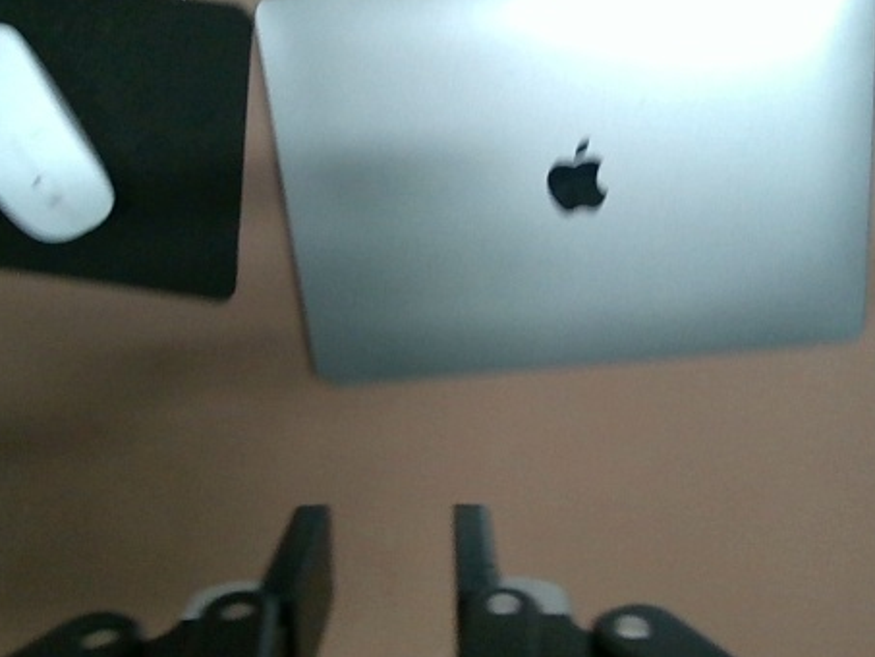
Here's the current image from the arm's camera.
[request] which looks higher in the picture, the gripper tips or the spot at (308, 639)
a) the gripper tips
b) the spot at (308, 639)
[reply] a
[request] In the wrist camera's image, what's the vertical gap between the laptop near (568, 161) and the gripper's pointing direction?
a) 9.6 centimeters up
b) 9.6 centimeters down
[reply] a
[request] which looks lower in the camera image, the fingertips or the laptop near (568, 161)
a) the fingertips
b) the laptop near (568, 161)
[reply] a
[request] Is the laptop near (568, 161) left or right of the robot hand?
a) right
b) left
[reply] a
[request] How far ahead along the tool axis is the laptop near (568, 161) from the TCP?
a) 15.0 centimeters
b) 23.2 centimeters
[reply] b
